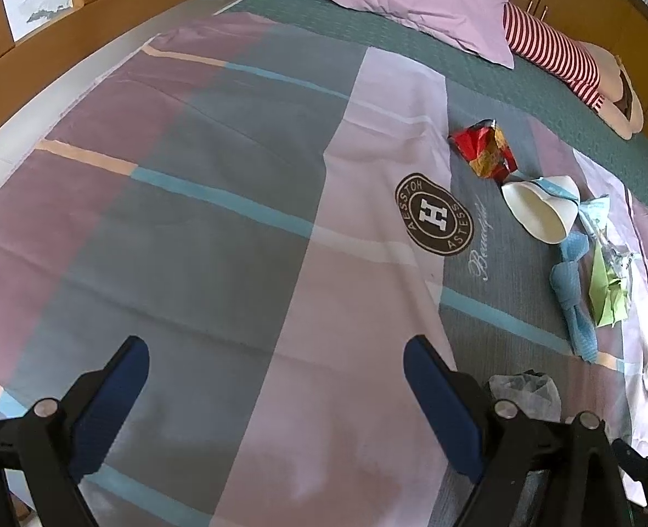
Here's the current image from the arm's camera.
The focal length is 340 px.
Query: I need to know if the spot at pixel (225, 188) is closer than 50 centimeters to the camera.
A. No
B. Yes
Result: B
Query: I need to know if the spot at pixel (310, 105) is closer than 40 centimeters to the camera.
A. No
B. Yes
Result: B
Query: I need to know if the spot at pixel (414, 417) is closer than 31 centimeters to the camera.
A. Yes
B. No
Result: A
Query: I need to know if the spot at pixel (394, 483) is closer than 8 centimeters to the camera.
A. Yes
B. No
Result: B
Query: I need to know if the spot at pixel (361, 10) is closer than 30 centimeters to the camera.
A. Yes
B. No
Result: B
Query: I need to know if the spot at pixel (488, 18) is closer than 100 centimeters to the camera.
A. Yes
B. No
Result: A
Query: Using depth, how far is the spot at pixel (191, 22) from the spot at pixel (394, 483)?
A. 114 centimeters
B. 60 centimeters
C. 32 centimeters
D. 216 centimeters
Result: B
